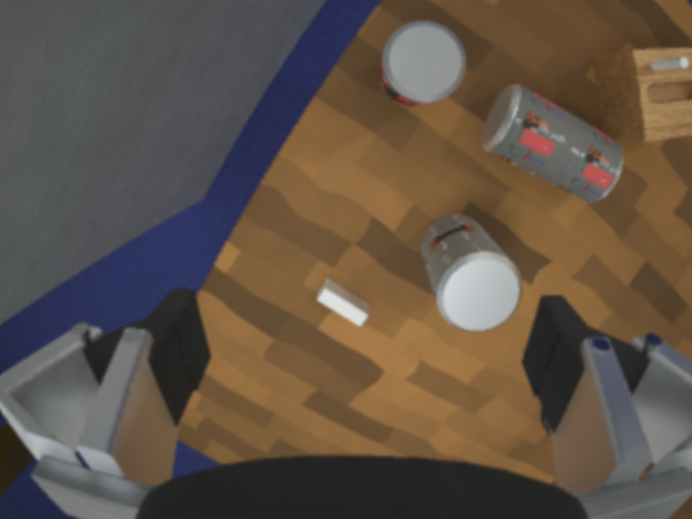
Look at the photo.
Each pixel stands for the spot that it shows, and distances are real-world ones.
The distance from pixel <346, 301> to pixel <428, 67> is 242 millimeters.
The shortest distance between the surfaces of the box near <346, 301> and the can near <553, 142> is 193 millimeters.
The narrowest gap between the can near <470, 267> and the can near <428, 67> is 109 millimeters.
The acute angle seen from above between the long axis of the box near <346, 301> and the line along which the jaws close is 34°.
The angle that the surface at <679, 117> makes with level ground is 0°.
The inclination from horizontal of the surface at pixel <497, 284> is 0°.
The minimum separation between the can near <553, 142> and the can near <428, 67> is 55 millimeters.
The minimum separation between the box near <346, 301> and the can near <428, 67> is 186 millimeters.
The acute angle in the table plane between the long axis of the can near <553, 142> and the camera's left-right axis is 22°.
